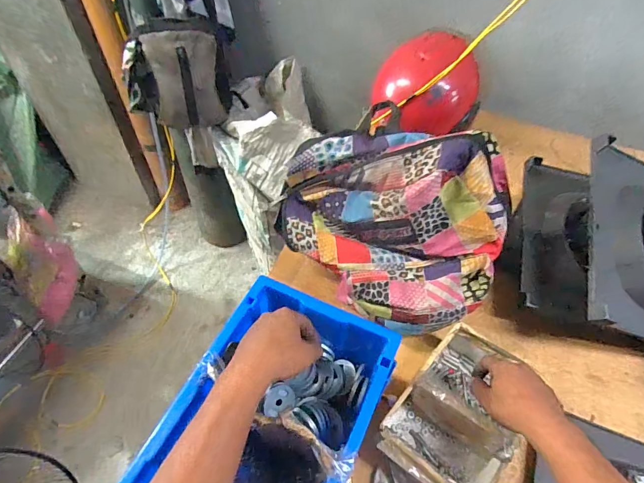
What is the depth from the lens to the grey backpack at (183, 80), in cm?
102.6
